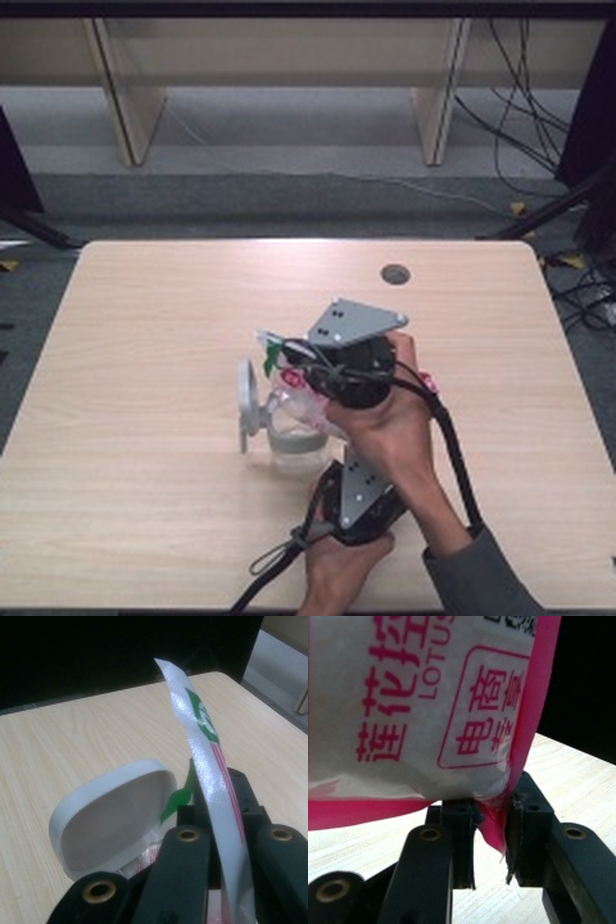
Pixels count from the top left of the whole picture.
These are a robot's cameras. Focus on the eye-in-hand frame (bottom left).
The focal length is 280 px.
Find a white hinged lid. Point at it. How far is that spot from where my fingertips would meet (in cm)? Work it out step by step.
Where the fingertips would meet: at (212, 786), depth: about 11.2 cm
White hinged lid: at (112, 814), depth: about 14.6 cm
Forward = object depth - fingertip depth = 14.6 - 11.2 = 3.4 cm
Right of the fingertips: about -5.0 cm
Down from the fingertips: about 1.7 cm
Straight-line distance = sqrt(forward^2 + right^2 + down^2) = sqrt(3.4^2 + (-5.0)^2 + 1.7^2) = 6.3 cm
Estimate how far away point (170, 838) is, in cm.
7.0
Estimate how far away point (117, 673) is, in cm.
94.0
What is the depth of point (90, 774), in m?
0.37
